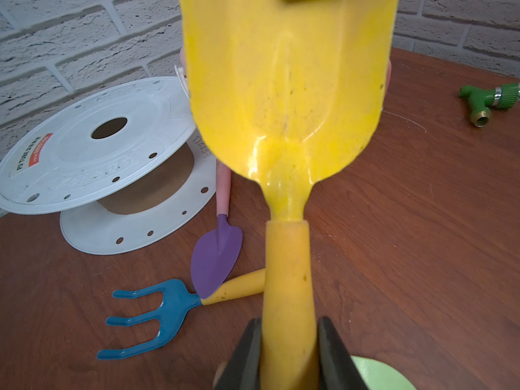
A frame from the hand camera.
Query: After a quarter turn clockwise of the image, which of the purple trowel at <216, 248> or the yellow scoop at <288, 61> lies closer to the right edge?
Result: the yellow scoop
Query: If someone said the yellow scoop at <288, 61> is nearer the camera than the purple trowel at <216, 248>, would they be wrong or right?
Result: right
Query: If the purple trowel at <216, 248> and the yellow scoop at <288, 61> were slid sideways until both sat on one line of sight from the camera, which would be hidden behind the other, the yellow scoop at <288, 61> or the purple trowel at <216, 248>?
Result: the purple trowel
